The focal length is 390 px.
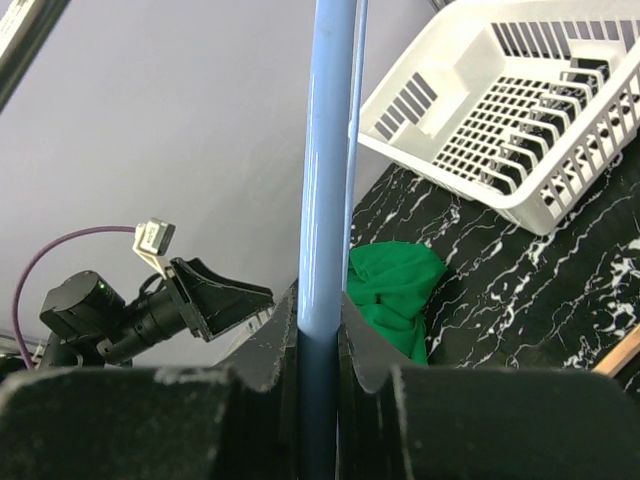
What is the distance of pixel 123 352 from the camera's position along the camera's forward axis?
45.7 cm

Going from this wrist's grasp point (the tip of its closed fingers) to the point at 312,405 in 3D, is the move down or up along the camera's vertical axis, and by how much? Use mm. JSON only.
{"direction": "down", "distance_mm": 22}

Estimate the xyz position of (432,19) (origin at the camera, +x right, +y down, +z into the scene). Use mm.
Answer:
(203, -422, 728)

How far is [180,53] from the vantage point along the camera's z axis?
637 mm

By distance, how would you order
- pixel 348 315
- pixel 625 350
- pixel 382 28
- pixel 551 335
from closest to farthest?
pixel 348 315, pixel 625 350, pixel 551 335, pixel 382 28

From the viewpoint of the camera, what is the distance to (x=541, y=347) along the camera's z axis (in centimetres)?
49.0

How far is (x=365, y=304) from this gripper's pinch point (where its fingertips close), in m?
0.477

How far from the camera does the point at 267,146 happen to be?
0.767 metres

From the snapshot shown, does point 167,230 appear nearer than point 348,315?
No

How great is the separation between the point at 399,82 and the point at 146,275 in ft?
2.108

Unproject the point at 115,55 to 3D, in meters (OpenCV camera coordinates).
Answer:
(-0.326, -0.295, 0.605)

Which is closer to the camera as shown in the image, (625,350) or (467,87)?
(625,350)

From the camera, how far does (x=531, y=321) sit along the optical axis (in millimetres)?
512

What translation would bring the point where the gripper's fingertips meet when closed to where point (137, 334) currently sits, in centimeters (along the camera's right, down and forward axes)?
(-21.5, 8.6, 30.4)

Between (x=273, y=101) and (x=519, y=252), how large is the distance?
0.498 metres

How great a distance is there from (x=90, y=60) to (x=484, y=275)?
2.254 ft

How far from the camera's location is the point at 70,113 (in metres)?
0.621

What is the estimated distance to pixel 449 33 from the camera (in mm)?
723

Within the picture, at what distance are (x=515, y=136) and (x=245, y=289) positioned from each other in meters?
0.489

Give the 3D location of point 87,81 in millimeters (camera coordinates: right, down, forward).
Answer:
(-372, -256, 609)

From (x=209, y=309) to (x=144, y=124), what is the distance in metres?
0.401

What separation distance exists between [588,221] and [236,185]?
23.47 inches

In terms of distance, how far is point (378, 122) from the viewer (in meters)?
0.779

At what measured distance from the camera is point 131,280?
804 mm

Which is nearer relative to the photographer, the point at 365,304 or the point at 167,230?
the point at 167,230

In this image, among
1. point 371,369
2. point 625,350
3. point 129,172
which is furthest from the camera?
point 129,172

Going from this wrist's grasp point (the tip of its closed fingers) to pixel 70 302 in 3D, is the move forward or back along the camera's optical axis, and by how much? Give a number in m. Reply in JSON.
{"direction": "forward", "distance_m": 0.254}
